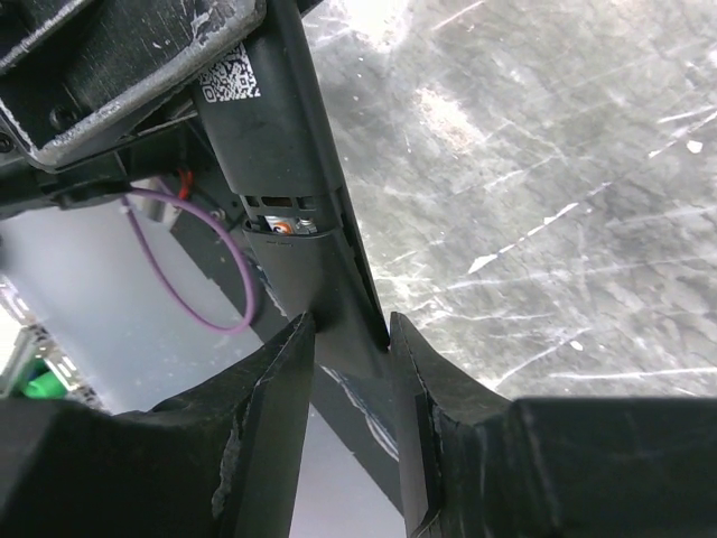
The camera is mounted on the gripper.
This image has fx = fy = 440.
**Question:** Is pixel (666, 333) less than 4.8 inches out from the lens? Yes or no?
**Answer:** No

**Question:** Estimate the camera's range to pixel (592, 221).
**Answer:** 10.8 inches

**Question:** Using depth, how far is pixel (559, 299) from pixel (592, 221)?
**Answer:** 2.3 inches

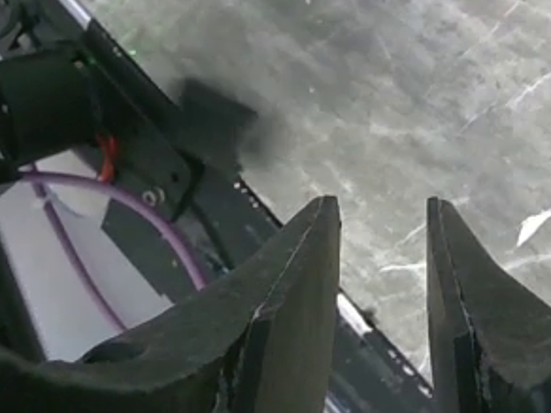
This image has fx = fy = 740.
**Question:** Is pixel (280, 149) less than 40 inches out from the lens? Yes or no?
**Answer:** Yes

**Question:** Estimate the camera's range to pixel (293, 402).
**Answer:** 4.3 inches

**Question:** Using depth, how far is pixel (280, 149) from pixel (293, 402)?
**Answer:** 11.7 inches

